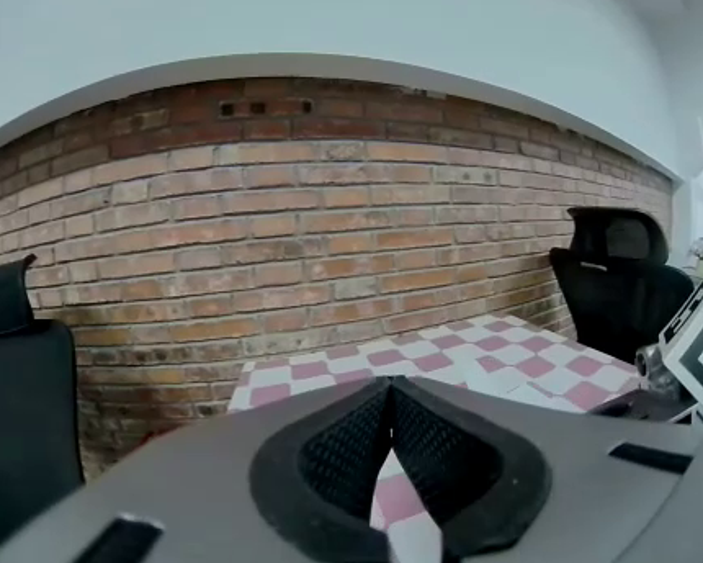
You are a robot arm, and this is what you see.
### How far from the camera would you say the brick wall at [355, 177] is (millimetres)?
582 millimetres

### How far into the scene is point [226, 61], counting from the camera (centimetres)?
37.1 centimetres

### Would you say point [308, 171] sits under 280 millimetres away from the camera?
no

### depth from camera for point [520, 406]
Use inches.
2.9 inches

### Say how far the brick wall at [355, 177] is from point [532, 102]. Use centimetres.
59.2 centimetres

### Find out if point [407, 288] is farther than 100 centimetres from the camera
no

